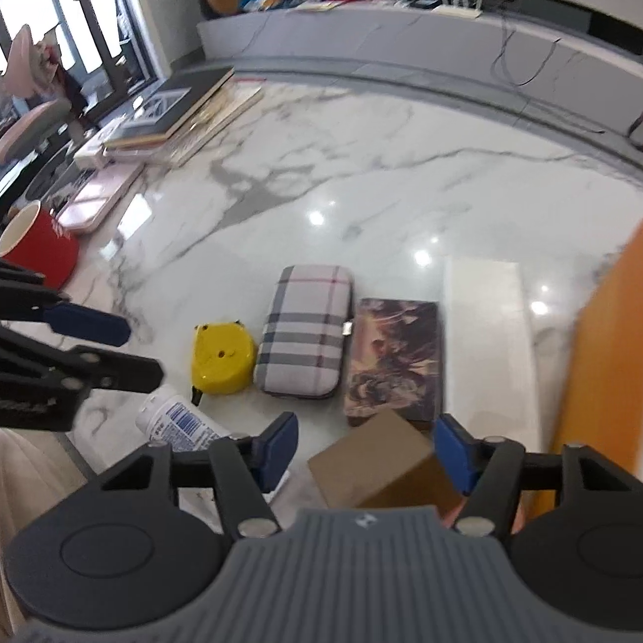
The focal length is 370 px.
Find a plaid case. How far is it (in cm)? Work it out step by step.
Location: (304, 332)
Edge pixels: (265, 322), (345, 338)
Size in the image = √((345 − 265)² + (338 − 322)²) = 82 px
Actual size ≈ 5.9 cm
Distance from the camera = focal length × actual size / size in the image = 370 × 5.9 / 82 = 26.6 cm
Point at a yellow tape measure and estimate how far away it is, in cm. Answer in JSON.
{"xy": [223, 359], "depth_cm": 24.7}
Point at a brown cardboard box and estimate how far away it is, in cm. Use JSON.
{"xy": [379, 465], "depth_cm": 16.8}
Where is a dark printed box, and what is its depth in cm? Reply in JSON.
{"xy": [398, 356], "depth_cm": 23.6}
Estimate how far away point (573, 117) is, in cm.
114.5
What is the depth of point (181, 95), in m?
0.43
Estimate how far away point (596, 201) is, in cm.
33.4
